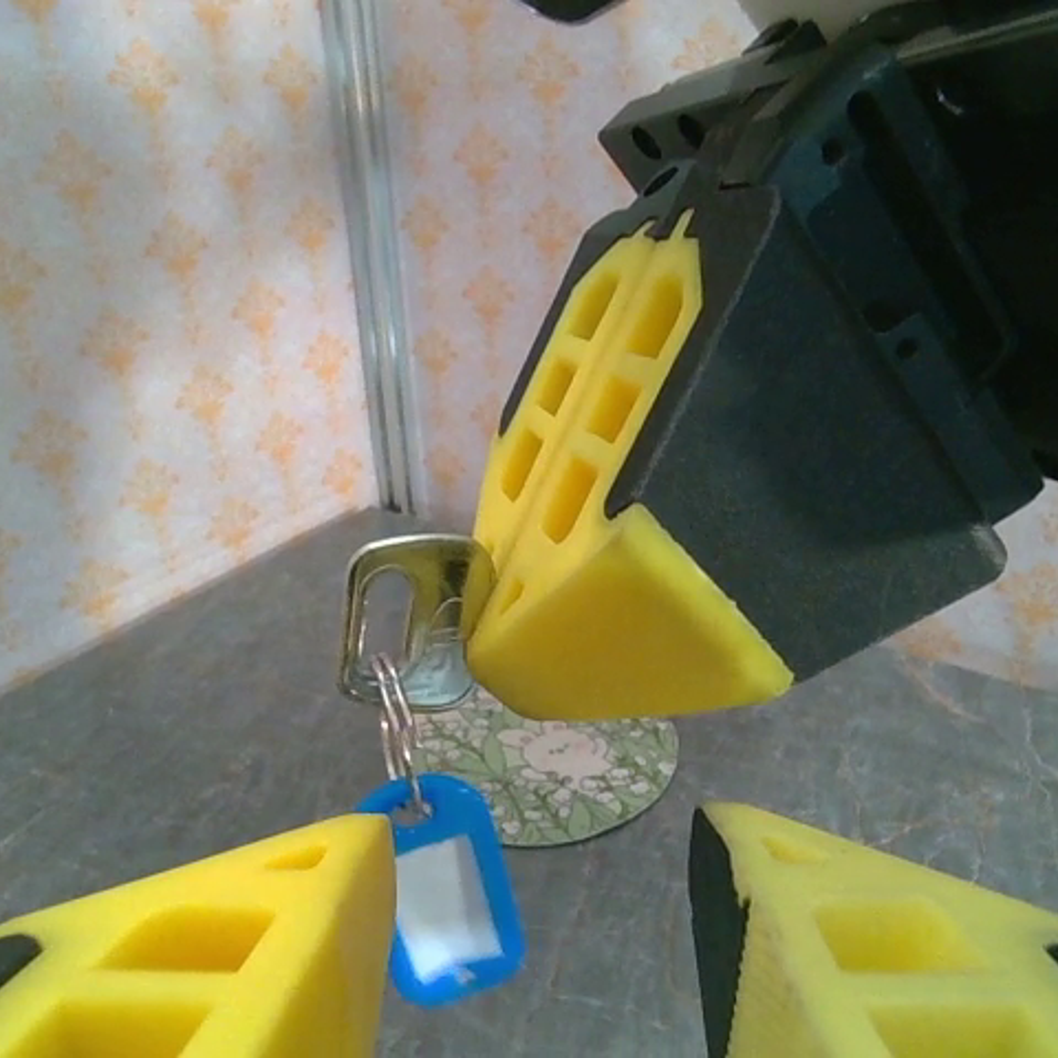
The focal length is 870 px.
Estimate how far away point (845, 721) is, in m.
0.57
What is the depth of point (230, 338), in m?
0.77
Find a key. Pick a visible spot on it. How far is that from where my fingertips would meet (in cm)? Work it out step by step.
Where the fingertips would meet: at (538, 851), depth: about 9.4 cm
Key: at (446, 571), depth: about 11.4 cm
Ahead = object depth - fingertip depth = 11.4 - 9.4 = 2.0 cm
Right of the fingertips: about -1.2 cm
Down from the fingertips: about -2.9 cm
Distance = sqrt(ahead^2 + right^2 + down^2) = sqrt(2.0^2 + (-1.2)^2 + (-2.9)^2) = 3.7 cm
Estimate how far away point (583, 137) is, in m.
0.71
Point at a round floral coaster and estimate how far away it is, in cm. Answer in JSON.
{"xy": [560, 783], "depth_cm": 52.8}
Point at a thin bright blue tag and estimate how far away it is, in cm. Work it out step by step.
Position in the image: (457, 946)
Edge pixels: (421, 776), (465, 997)
Size in the image = sqrt((465 - 421)^2 + (997 - 776)^2) = 225 px
Physical size: about 3.2 cm
Distance = focal length * physical size / size in the image = 870 * 3.2 / 225 = 12.4 cm
